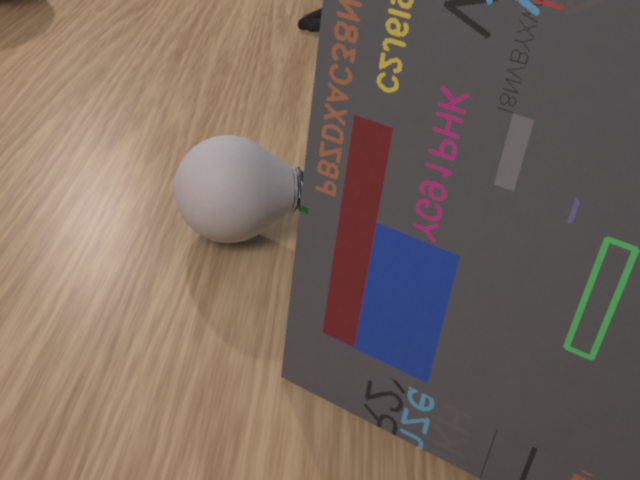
Prompt: Checking: how far is the bulb at [235, 188] from the spot at [361, 317] in inches?
Response: The distance is about 2.6 in.

Prompt: 10 in: is the bulb at [235, 188] farther than that from the camera? Answer yes or no.
Response: no

Prompt: Checking: how far is the spot at [6, 299] from my camera right now in inches?
Response: The camera is 7.9 in from the spot at [6, 299].

Prompt: whats closer to the camera the spot at [411, 30] or the spot at [148, 158]
Response: The spot at [411, 30] is closest.

Prompt: Can you tell how far the spot at [335, 393] is from the camera in inches?
Response: The camera is 7.1 in from the spot at [335, 393].

Prompt: Determine the distance from the spot at [411, 312] to the spot at [550, 59]. Report lengths in inches.
Response: It's about 2.3 in.

Prompt: What's the distance to the spot at [361, 317] from the camera position in inches?
Response: 6.5 in from the camera.

